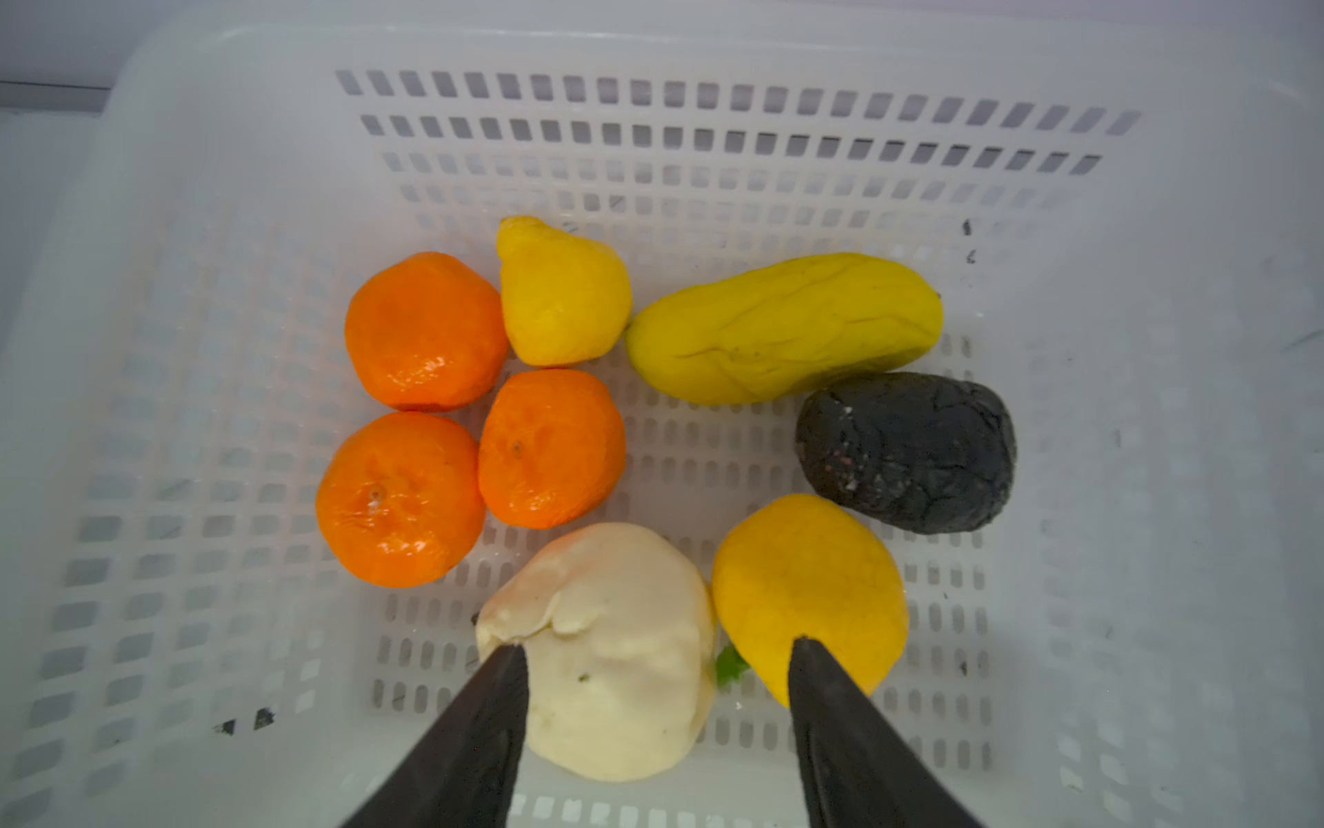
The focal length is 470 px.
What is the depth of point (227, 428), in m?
0.15
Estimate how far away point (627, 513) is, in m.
0.20
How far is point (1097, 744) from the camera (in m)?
0.16
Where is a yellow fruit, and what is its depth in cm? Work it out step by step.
Pixel: (807, 576)
Opposite edges: (744, 658), (883, 545)
Span in pixels = √((883 − 744)² + (658 − 545)²) = 179 px
Physical span ≈ 5.6 cm
Depth = focal length × physical span / span in pixels = 470 × 5.6 / 179 = 14.7 cm
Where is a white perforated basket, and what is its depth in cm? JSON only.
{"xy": [1082, 170], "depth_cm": 15.6}
